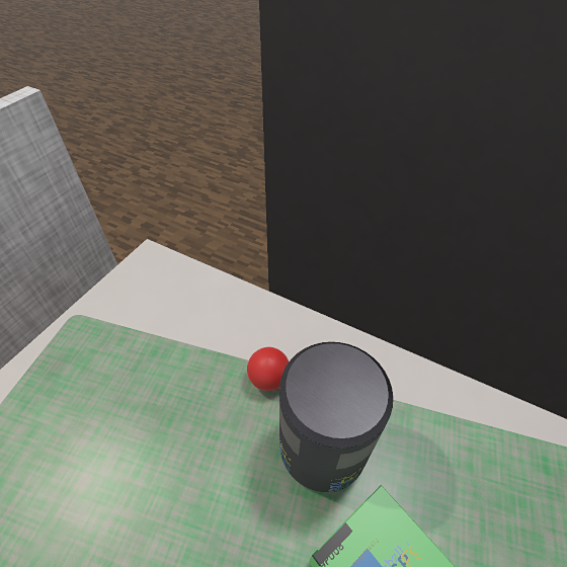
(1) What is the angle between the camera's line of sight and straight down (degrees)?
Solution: 41°
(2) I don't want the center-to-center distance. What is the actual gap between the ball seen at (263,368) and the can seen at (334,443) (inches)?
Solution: 0.9 inches
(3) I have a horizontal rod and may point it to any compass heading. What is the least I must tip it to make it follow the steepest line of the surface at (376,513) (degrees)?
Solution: 0°
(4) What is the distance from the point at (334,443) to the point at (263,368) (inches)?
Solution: 4.8 inches
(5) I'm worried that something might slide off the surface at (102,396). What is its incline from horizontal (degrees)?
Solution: 0°
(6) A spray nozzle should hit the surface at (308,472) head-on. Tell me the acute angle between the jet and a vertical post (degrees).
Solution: 90°
